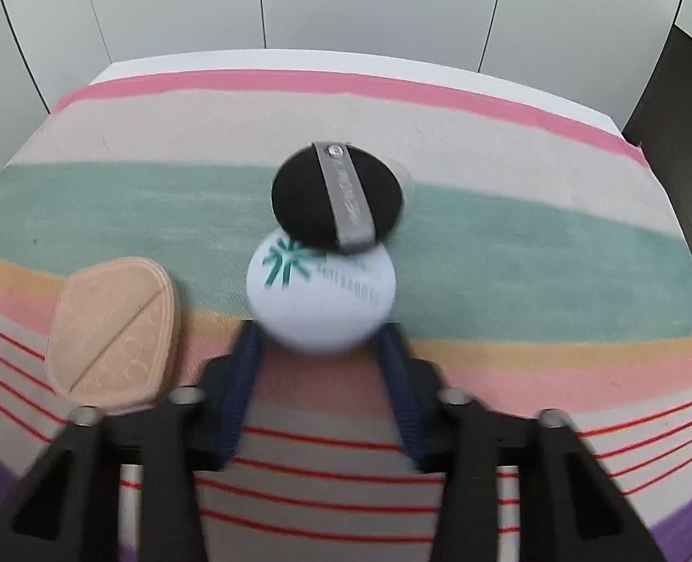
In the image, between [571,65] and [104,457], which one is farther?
[571,65]

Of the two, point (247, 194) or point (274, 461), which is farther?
point (247, 194)

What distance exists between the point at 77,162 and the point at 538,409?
0.29 m

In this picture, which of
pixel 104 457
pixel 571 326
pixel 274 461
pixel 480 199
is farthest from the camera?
pixel 480 199

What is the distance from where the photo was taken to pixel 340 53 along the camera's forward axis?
235 mm

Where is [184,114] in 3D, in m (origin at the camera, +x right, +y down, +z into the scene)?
(-0.105, -0.108, 0.187)

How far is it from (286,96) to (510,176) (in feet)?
0.49

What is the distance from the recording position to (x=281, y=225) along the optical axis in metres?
0.12

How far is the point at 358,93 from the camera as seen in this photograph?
0.20 metres

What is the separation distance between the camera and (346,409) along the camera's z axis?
0.375ft

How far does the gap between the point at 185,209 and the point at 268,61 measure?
0.513ft

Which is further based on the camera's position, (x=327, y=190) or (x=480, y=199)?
(x=480, y=199)

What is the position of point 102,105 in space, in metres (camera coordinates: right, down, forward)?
(-0.192, -0.136, 0.195)

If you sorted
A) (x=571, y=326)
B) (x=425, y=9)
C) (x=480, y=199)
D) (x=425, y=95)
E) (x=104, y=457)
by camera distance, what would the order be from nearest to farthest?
(x=104, y=457)
(x=571, y=326)
(x=480, y=199)
(x=425, y=95)
(x=425, y=9)

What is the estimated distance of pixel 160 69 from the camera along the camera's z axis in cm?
22.0

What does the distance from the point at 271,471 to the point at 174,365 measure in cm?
5.2

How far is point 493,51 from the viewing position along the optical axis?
54.0cm

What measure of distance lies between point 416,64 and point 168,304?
0.25 m

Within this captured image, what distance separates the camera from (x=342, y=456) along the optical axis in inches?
4.19

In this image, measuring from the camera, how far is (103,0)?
453mm

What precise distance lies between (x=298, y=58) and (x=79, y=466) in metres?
0.28

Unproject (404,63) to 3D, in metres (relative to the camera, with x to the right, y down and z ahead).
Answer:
(0.051, -0.173, 0.234)

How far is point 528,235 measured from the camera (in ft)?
0.51
